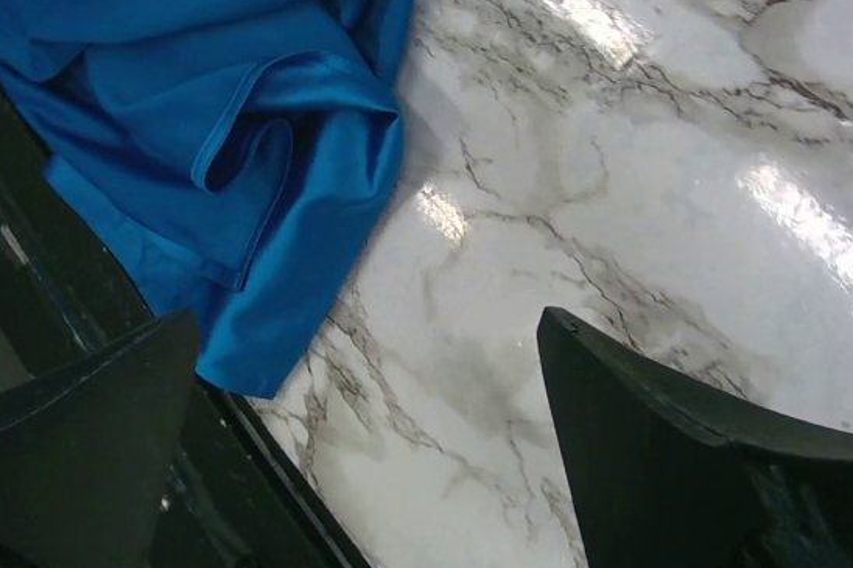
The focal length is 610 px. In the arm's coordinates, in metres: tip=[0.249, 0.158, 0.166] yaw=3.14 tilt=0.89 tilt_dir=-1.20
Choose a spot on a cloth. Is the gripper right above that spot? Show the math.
Cloth: pixel (196, 25)
Spot straight below the gripper: (507, 264)
Gap right in the image ≈ -0.138 m
Gap up in the image ≈ 0.116 m
Image right, in the arm's axes = (cos(yaw), sin(yaw)) = (cos(3.14), sin(3.14)) = (-1.000, 0.002)
Image up, in the arm's axes = (-sin(yaw), cos(yaw)) = (-0.002, -1.000)
Move = gap right × image right + gap up × image up = -0.138 × (-1.000, 0.002) + 0.116 × (-0.002, -1.000) = (0.138, -0.116) m
Goal = tip + move = (0.249, 0.158) + (0.138, -0.116) = (0.387, 0.042) m
Distance to move = √(0.138² + (-0.116)²) = 0.180 m
Lined up (within 0.02 m)? 0.180 ≥ 0.02, so no
